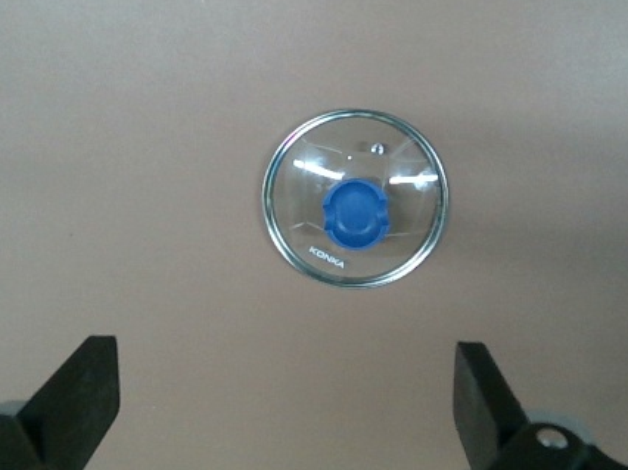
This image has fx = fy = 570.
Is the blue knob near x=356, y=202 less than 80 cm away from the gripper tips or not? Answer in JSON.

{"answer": true}

